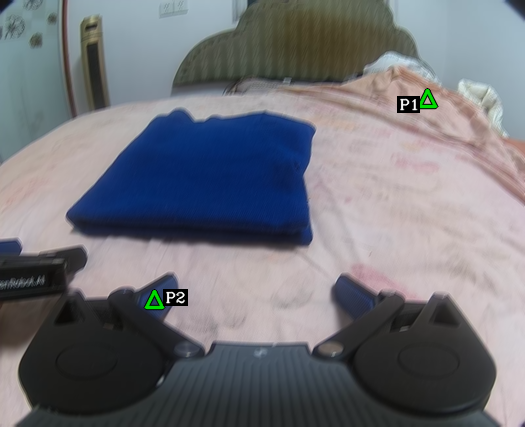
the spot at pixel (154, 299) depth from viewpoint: 10.0 cm
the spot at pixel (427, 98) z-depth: 53.1 cm
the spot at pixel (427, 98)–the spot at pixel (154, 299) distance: 79.5 cm
